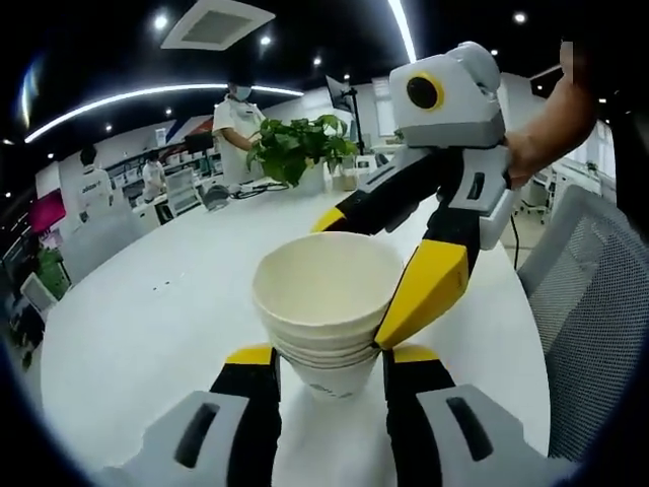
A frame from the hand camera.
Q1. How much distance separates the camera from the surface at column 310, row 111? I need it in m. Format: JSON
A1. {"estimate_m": 5.252}

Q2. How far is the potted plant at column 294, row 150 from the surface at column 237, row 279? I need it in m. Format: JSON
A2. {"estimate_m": 0.459}

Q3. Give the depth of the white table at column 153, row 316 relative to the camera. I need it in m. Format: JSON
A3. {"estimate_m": 0.255}

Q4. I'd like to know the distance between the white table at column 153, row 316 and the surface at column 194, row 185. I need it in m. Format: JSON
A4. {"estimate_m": 2.869}

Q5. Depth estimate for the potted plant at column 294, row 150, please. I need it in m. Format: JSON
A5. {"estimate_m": 0.625}

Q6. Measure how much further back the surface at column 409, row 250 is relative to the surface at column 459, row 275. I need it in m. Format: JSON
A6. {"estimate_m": 0.265}

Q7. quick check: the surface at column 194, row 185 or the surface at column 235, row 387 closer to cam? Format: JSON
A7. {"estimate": "surface at column 235, row 387"}

